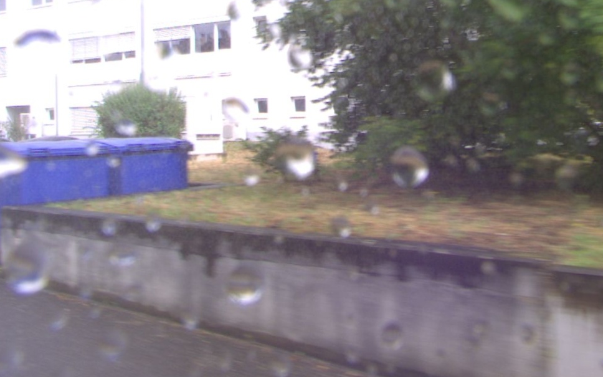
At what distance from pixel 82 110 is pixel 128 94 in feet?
30.4

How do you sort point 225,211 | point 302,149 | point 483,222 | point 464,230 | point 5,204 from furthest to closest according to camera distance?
point 302,149
point 5,204
point 225,211
point 483,222
point 464,230

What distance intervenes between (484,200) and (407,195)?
2.72 feet

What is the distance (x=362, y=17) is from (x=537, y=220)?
94.5 inches

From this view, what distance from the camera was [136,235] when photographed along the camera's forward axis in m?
5.21

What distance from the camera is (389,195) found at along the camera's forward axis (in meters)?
6.62

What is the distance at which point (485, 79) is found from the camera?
5315 mm

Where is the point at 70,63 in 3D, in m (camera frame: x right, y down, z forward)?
(-10.82, -5.66, 29.12)

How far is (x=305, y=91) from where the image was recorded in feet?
74.5

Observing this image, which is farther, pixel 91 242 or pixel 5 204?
pixel 5 204

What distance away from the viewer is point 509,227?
446 cm

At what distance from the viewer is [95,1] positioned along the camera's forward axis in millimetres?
28001

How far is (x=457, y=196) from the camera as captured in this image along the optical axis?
20.6ft

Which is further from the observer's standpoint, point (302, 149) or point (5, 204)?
point (302, 149)

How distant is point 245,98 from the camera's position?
24151mm

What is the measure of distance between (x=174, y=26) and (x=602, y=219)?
23372 millimetres

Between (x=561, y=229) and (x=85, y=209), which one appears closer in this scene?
(x=561, y=229)

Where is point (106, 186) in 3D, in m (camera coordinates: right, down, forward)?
(-2.29, -0.04, 7.45)

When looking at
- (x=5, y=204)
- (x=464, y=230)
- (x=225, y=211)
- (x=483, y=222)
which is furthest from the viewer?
(x=5, y=204)

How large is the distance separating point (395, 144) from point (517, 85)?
1368 millimetres

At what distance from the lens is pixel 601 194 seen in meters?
6.38

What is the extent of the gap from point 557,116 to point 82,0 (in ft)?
89.6

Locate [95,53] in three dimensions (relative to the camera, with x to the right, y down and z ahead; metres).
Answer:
(-9.37, -5.94, 28.30)
